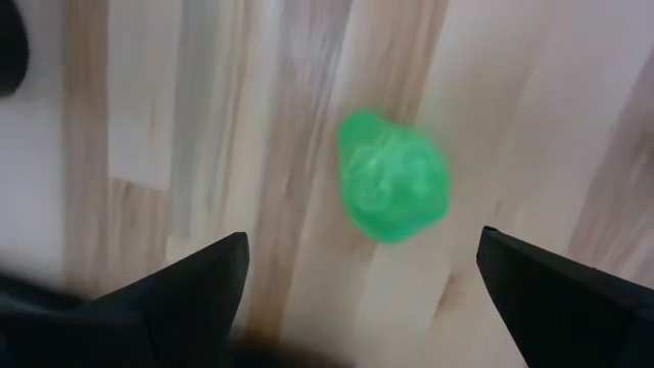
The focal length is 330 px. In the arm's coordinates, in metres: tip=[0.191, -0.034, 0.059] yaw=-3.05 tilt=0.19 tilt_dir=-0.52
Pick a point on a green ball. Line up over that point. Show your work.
Green ball: pixel (393, 179)
Going straight down, the gripper lands at: (366, 214)
Offset right in the image ~ 0.012 m
Offset up in the image ~ 0.016 m
Image right, in the arm's axes = (cos(yaw), sin(yaw)) = (cos(-3.05), sin(-3.05)) = (-0.996, -0.091)
Image up, in the arm's axes = (-sin(yaw), cos(yaw)) = (0.091, -0.996)
Move = offset right * image right + offset up * image up = 0.012 * (-0.996, -0.091) + 0.016 * (0.091, -0.996) = (-0.010, -0.017) m
Goal = tip + move = (0.191, -0.034) + (-0.010, -0.017) = (0.181, -0.051) m
Distance to move = sqrt((-0.010)**2 + (-0.017)**2) = 0.01972 m
Lined up to begin with (within 0.02 m)? 0.01972 < 0.02, so yes
